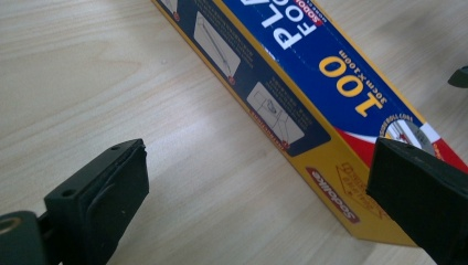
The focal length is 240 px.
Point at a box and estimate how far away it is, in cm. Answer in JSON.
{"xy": [323, 104], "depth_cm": 11.2}
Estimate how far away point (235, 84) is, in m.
0.147
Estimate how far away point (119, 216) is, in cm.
7.1
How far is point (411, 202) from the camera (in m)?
0.072
